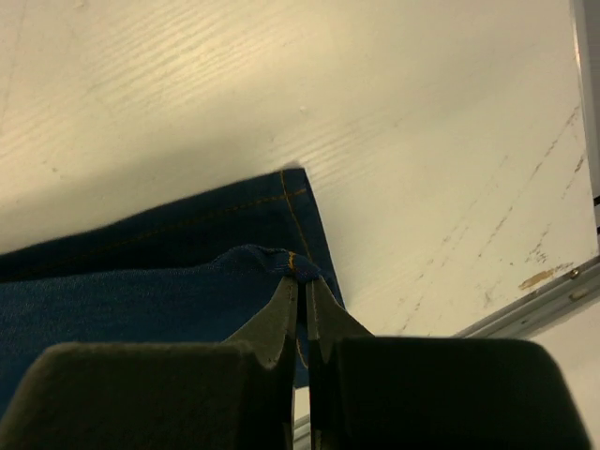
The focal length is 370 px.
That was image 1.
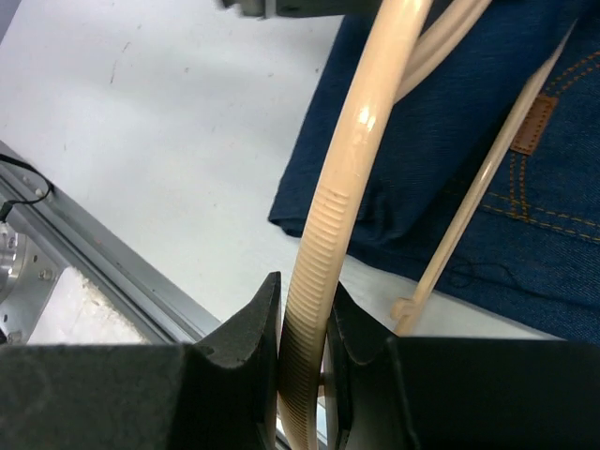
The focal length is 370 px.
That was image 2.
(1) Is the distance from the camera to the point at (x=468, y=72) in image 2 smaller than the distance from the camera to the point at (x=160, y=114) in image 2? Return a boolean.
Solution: True
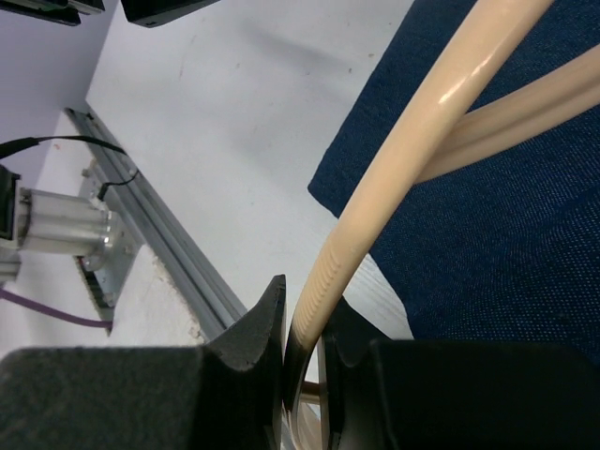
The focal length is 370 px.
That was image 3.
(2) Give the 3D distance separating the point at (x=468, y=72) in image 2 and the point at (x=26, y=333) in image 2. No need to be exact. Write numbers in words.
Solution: Thirty-seven centimetres
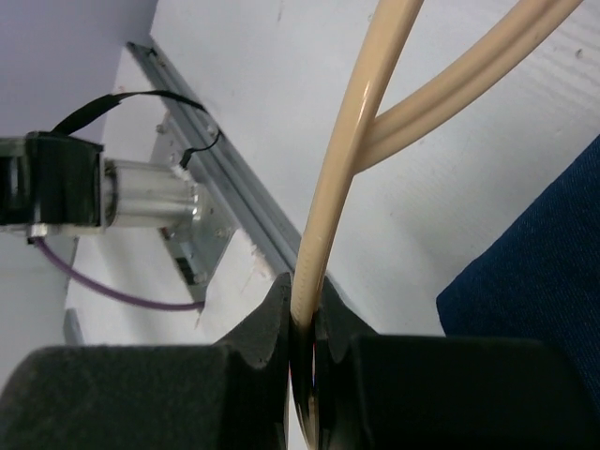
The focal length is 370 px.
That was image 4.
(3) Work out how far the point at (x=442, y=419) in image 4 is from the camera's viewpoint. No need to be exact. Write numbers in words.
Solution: Three centimetres
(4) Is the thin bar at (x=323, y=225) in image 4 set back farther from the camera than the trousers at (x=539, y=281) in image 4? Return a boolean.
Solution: False
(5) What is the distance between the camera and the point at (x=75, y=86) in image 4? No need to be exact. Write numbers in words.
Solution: Fifty-three centimetres
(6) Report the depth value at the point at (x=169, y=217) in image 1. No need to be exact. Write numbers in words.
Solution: Twenty centimetres
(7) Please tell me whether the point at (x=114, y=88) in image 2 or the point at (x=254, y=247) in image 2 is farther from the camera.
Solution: The point at (x=114, y=88) in image 2
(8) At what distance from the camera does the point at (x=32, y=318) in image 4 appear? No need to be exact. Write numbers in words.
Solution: Seventy-nine centimetres
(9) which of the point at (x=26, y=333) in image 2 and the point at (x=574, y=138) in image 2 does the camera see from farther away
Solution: The point at (x=26, y=333) in image 2
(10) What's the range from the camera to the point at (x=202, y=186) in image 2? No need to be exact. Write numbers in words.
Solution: Twenty-six centimetres
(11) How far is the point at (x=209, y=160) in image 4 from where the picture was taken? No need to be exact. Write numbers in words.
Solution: Thirty-seven centimetres
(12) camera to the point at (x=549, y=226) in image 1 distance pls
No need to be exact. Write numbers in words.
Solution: Twenty-eight centimetres
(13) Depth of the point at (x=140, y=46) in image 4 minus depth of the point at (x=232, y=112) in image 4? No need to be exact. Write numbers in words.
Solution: Eighteen centimetres
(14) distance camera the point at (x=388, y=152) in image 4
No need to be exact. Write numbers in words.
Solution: Nine centimetres
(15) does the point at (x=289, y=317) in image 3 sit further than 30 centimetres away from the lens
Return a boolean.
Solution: False
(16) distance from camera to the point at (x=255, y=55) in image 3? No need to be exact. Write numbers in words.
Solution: Thirty centimetres
